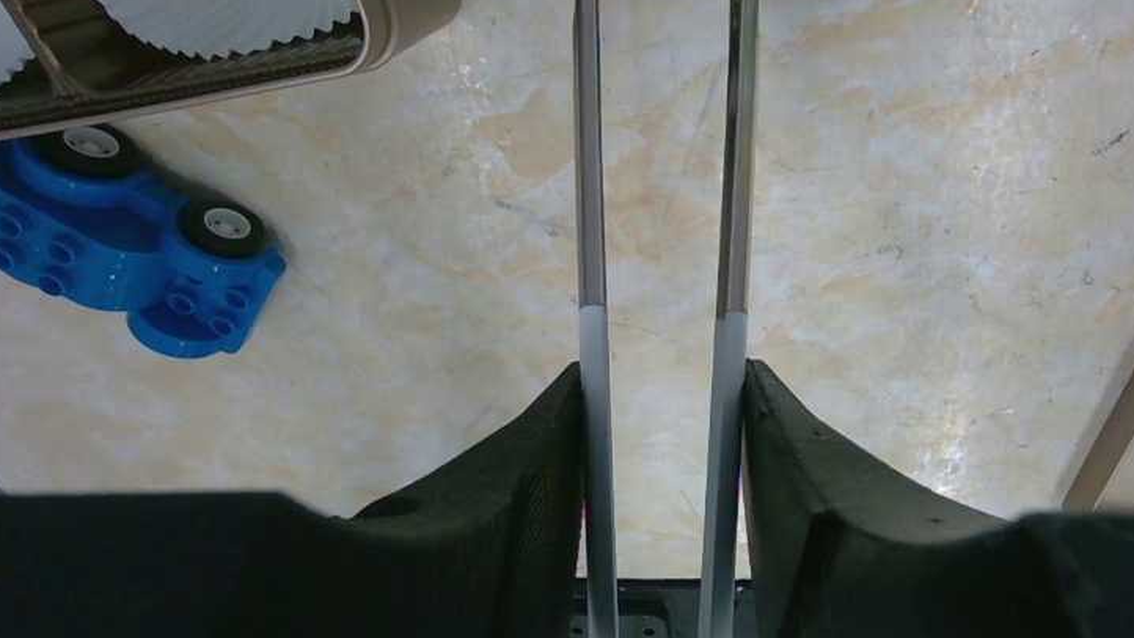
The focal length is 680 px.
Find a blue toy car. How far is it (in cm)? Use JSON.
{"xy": [157, 253], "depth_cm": 23.2}
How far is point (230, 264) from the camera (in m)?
0.24
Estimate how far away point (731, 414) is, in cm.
12.9
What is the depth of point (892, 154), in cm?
22.5
